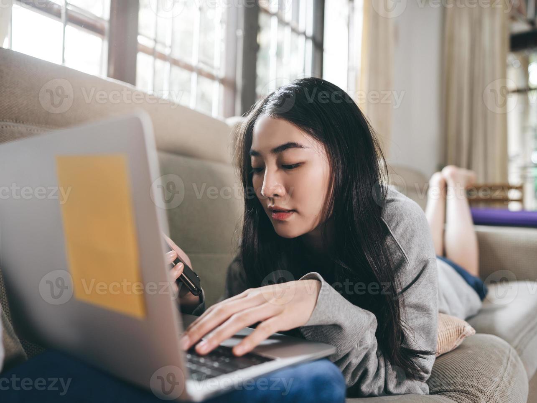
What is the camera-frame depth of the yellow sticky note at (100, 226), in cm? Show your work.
Edges: (91, 155), (111, 310)
Actual size across the line of sight ≈ 12.6 cm
Size in the image = √((111 - 91)² + (310 - 155)²) = 156 px
Focal length ≈ 420 px
Distance = focal length × actual size / size in the image = 420 × 12.6 / 156 = 33.9 cm
